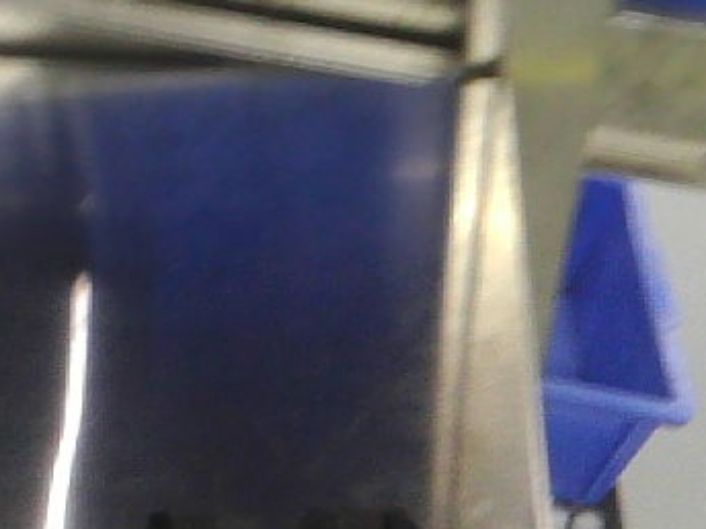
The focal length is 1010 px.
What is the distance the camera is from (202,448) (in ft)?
1.072

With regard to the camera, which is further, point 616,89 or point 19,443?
point 616,89

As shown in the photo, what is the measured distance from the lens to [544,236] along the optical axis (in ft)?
1.951

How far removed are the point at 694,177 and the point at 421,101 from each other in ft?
0.722

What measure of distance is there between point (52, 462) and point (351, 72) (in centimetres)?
28.4

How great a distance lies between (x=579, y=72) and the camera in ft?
1.730

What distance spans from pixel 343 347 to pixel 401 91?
0.616 ft

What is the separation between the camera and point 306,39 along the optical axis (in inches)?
21.16

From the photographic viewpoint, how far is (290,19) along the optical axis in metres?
0.540

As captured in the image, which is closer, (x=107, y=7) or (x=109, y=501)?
(x=109, y=501)

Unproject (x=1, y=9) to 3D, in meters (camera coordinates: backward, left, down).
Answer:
(-0.526, 0.183, -0.133)

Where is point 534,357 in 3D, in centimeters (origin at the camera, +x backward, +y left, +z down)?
(-36.9, -6.4, 3.4)

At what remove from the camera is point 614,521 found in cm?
108.1

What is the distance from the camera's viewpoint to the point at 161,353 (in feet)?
1.179

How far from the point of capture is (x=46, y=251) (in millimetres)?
403

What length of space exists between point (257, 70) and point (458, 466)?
27.2 cm

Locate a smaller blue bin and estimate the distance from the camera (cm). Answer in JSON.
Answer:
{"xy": [612, 343], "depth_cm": 115.5}

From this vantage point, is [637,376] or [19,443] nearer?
[19,443]
